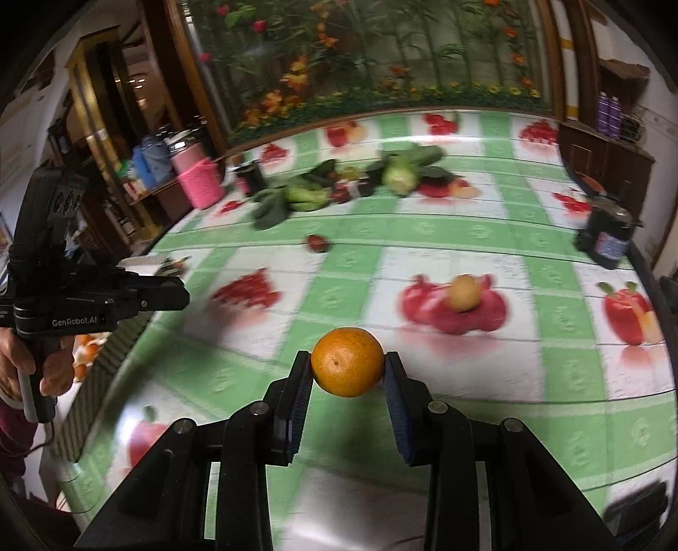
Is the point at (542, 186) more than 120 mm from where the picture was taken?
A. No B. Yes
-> B. Yes
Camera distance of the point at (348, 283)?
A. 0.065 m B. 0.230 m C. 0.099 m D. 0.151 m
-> B. 0.230 m
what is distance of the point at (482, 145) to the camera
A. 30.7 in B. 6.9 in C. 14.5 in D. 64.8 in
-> C. 14.5 in
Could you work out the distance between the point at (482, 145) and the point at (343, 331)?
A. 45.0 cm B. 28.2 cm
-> A. 45.0 cm
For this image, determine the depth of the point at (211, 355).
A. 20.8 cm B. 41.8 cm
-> A. 20.8 cm
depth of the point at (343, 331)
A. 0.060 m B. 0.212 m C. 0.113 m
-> C. 0.113 m
